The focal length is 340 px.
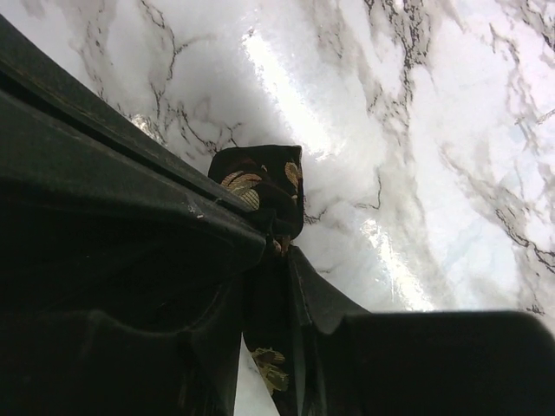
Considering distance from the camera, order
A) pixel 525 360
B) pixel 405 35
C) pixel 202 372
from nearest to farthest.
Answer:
pixel 525 360
pixel 202 372
pixel 405 35

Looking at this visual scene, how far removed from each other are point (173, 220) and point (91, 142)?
0.02 m

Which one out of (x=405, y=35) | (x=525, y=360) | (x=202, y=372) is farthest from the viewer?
(x=405, y=35)

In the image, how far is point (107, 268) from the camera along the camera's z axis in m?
0.07

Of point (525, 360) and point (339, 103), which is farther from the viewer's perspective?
point (339, 103)

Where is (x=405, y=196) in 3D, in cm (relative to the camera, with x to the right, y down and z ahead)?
(5.5, -0.6, 14.7)

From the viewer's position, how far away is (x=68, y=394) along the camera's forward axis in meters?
0.03

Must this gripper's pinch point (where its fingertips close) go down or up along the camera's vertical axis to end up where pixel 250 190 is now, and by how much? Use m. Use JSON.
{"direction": "up", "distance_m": 0.026}

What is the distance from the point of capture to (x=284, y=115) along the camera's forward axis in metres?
0.15

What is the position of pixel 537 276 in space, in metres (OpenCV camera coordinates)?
(0.113, 0.029, 0.148)

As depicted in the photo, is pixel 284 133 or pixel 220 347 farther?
pixel 284 133

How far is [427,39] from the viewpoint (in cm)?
14.1

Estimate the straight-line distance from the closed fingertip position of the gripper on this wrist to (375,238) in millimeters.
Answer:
49

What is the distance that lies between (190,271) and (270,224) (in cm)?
2.8

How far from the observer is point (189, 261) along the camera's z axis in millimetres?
80

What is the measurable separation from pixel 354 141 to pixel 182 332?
0.11 metres

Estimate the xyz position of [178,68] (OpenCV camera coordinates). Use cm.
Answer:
(-4.4, -6.2, 14.8)

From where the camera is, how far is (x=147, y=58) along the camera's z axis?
148 millimetres

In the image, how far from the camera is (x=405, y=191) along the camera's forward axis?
147 mm

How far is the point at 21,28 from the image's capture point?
0.15 m

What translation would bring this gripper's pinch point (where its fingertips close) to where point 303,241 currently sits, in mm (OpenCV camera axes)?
(17, -6, 3)

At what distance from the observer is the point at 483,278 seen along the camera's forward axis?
0.15m

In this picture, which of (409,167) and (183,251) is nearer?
(183,251)

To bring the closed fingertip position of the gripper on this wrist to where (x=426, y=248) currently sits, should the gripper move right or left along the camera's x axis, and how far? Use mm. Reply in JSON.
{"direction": "right", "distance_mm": 70}

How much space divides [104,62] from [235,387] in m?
0.14

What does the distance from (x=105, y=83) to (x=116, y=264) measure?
11.7 centimetres

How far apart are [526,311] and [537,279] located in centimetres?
1.5
